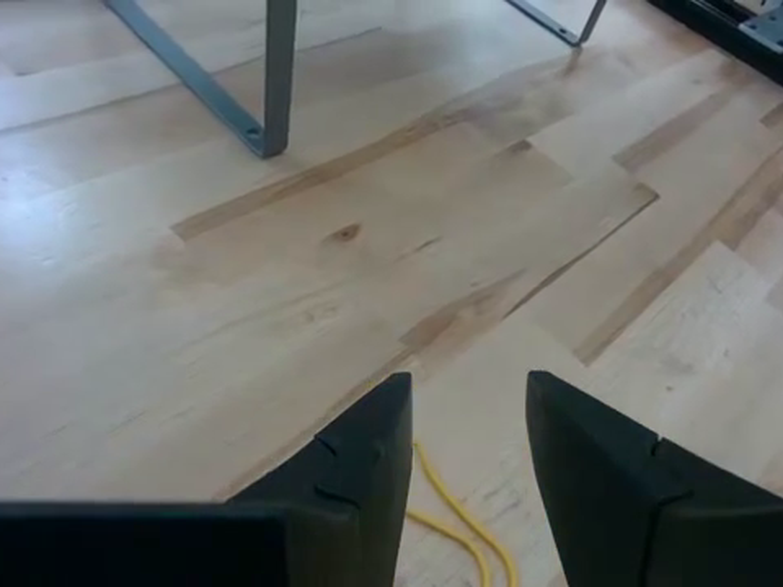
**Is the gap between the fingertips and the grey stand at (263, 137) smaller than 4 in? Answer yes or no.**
No.

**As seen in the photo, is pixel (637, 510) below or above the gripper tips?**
Below.

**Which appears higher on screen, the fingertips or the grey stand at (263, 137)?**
The grey stand at (263, 137).

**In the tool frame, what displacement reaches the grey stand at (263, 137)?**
3.7 in to the left / 1.6 in up / 7.4 in forward.

